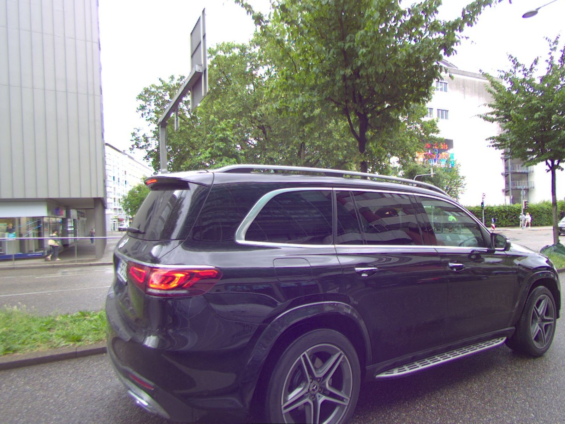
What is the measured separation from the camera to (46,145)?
777 inches

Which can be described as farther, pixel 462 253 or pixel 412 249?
pixel 462 253

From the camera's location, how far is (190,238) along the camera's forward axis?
2030 millimetres

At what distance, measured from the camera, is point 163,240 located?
6.75 ft

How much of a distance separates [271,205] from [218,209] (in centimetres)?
35

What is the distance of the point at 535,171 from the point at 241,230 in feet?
263

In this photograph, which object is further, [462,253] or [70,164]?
[70,164]

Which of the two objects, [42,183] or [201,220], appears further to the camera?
[42,183]

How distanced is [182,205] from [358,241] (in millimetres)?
1361

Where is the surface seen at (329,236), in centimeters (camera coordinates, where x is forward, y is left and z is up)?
(245, -33, -17)

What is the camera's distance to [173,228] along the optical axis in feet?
6.53

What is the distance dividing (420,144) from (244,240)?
34.8 m

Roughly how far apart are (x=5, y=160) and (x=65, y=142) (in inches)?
119

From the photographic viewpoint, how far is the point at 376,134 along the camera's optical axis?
7.49 metres

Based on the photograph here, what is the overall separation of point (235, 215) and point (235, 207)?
11 centimetres

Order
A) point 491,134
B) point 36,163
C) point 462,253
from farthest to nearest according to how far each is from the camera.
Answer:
point 36,163 > point 491,134 > point 462,253

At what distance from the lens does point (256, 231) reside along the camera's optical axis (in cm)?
221

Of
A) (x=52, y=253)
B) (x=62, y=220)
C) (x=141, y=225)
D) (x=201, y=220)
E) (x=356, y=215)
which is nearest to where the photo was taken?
(x=201, y=220)

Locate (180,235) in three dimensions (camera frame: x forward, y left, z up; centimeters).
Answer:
(202, 59, -13)

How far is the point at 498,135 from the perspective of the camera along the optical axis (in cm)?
1261

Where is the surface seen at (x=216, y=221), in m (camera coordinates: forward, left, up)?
(2.09, 0.40, -0.06)

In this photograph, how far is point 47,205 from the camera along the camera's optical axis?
20.9 metres

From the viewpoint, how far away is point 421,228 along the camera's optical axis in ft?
9.87
